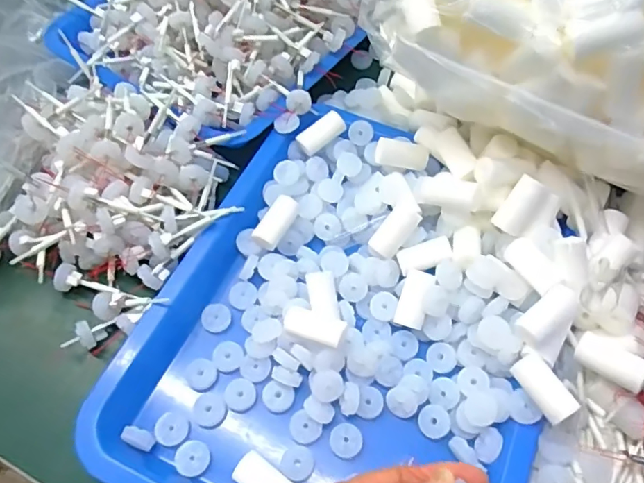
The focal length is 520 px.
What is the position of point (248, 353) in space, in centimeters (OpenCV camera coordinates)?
(-5.1, 7.8, 36.7)

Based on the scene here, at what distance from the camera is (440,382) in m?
0.354

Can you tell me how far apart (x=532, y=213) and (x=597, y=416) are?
0.136 meters

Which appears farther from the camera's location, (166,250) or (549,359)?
(166,250)

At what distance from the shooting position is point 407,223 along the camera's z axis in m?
0.384

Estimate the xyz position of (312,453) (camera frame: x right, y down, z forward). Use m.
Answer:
(-0.006, 0.137, 0.339)

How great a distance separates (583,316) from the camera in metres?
0.343

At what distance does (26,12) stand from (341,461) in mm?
502

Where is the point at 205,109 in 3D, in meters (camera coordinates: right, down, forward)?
(-0.094, -0.107, 0.428)

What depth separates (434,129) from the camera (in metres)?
0.411

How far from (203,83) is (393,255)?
0.221 meters

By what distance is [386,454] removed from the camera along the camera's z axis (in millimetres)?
340

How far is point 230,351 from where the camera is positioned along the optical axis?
36.7cm

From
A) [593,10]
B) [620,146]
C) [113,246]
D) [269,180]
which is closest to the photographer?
[593,10]

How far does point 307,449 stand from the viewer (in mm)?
340

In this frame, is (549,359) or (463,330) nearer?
(549,359)

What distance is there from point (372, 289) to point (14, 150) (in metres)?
0.319

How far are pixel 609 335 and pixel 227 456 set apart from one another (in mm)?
255

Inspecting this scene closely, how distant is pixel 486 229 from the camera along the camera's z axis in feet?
1.269

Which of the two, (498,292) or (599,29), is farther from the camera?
(498,292)

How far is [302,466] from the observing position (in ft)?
1.094

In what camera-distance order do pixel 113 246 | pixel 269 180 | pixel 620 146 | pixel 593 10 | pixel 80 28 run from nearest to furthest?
pixel 593 10 < pixel 620 146 < pixel 113 246 < pixel 269 180 < pixel 80 28

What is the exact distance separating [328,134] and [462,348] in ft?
0.669
